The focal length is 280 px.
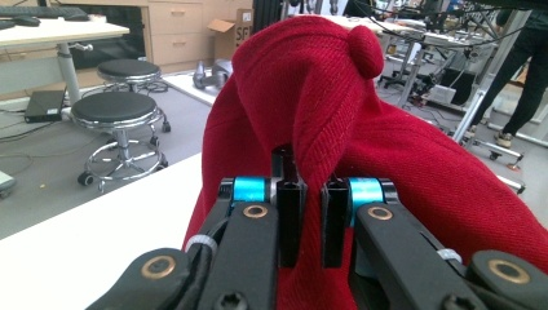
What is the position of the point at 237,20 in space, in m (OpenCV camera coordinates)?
(-0.358, -1.306, 2.702)

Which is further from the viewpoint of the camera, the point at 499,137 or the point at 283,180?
the point at 499,137

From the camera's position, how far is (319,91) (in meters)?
0.102

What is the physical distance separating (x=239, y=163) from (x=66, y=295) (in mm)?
282

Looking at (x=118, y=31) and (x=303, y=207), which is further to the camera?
(x=118, y=31)

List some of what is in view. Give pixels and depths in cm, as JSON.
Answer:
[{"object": "knit", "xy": [310, 175], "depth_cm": 8.8}]

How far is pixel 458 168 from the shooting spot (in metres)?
0.114

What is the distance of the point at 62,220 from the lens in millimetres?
376

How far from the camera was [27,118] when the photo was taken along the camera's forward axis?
1733mm

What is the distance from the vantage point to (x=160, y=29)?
2523 mm

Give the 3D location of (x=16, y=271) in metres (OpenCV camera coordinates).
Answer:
(-0.281, 0.127, 0.304)

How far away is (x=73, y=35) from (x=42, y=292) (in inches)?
49.66

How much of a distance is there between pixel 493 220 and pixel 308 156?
61 millimetres

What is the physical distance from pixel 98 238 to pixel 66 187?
4.069 feet

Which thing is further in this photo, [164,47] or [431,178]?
[164,47]

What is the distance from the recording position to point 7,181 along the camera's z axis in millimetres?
1208

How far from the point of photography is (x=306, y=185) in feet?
0.288

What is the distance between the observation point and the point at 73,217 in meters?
0.380
